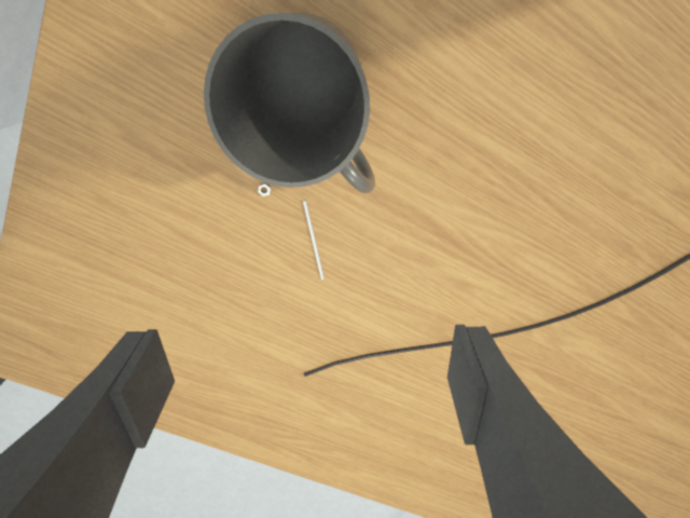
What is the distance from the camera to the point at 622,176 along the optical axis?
0.362 metres

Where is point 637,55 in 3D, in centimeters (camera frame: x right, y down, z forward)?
(22.1, -15.4, 31.4)

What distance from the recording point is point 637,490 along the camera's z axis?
60.7cm

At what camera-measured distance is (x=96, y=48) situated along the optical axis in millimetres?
309

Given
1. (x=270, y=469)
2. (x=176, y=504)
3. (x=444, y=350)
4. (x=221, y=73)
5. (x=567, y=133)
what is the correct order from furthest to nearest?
1. (x=176, y=504)
2. (x=270, y=469)
3. (x=444, y=350)
4. (x=567, y=133)
5. (x=221, y=73)

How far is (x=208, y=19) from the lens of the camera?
300 mm

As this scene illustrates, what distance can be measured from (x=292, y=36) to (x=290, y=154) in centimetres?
9.0

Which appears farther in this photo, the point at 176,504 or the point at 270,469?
the point at 176,504

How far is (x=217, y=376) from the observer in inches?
19.02

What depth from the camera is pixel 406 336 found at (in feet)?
1.489

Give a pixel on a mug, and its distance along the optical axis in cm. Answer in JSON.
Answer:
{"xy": [290, 101], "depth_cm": 32.5}

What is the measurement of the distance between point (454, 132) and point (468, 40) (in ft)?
0.220

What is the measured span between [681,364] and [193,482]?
2.328 m

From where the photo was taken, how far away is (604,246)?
0.398m

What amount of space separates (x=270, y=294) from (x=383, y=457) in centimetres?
30.0

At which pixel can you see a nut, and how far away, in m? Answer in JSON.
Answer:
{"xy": [261, 191], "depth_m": 0.364}

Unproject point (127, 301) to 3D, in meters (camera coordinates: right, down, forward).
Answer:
(-0.224, 0.044, 0.428)

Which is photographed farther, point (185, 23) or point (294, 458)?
point (294, 458)

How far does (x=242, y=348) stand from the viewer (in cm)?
46.1
